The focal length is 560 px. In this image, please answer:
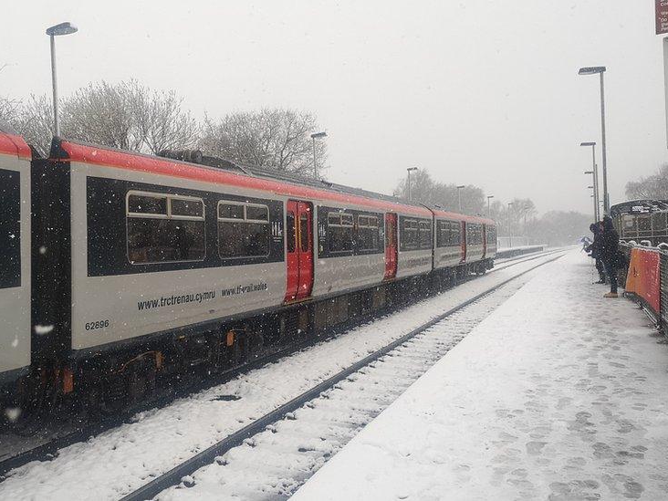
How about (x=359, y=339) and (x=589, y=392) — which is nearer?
(x=589, y=392)

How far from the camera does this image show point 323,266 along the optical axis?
1080cm

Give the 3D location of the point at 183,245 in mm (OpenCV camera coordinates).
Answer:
(-1858, -68, 6838)

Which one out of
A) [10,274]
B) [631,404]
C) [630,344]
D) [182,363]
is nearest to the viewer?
[10,274]

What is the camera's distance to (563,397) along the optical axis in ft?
20.5

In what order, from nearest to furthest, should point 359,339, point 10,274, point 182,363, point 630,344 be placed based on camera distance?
point 10,274, point 182,363, point 630,344, point 359,339

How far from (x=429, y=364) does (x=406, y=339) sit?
1.88 m

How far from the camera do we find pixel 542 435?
510 centimetres

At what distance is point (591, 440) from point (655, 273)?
6.09 meters

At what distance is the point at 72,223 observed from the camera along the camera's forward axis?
532 centimetres

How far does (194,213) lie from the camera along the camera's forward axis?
7.06m

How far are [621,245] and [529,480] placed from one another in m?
16.5

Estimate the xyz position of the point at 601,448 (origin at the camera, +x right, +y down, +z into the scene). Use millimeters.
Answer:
(2229, 1652, 4757)

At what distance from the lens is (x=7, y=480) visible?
449cm

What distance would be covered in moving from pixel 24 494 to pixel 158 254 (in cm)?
286

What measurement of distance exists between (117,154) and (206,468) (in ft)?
11.2

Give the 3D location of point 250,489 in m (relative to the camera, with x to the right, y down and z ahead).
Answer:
(-0.66, 1.87, 4.35)

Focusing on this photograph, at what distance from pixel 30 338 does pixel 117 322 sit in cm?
93

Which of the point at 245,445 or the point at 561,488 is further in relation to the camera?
the point at 245,445

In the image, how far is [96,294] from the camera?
5.56m

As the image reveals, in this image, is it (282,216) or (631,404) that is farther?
(282,216)

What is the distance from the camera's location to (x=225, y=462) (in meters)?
4.90

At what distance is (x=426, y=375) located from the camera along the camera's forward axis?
7.32m
